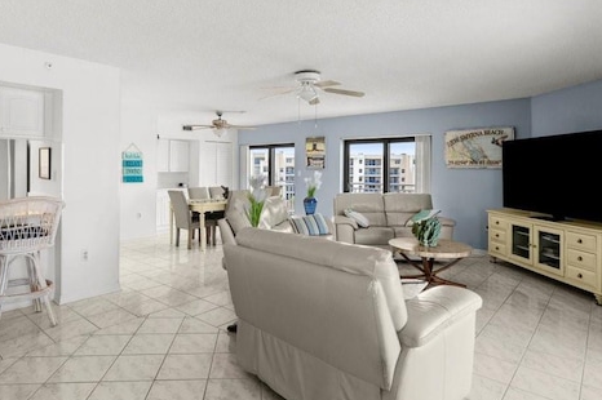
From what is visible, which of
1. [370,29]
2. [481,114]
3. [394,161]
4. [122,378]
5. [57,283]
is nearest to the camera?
[122,378]

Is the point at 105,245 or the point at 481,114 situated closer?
the point at 105,245

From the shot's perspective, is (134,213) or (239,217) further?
(134,213)

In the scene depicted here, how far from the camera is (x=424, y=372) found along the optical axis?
76.6 inches

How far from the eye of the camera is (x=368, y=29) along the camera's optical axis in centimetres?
302

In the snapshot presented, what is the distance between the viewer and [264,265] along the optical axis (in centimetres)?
215

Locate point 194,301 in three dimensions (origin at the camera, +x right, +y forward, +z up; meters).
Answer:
(-1.08, 3.93, -1.01)

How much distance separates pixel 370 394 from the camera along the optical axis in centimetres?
189

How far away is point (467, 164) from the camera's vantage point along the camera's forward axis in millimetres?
6447

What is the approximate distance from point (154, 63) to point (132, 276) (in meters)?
2.56

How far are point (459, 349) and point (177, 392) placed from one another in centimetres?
162

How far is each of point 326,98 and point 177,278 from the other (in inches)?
131

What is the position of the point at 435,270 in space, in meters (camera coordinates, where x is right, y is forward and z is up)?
(1.65, 5.03, -0.86)

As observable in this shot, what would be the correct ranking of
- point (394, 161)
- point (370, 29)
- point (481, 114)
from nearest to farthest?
point (370, 29) < point (481, 114) < point (394, 161)

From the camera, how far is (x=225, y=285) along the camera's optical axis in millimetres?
4477

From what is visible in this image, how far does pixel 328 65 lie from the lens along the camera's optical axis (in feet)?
13.2

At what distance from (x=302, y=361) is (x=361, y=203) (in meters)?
4.11

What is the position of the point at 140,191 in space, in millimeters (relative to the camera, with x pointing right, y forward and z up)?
(-3138, 7415, 170)

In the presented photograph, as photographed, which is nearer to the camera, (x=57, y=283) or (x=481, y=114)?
(x=57, y=283)

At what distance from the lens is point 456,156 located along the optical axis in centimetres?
654

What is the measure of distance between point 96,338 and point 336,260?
2.27 metres

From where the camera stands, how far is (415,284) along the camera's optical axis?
472cm

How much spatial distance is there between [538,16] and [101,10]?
3.07 m
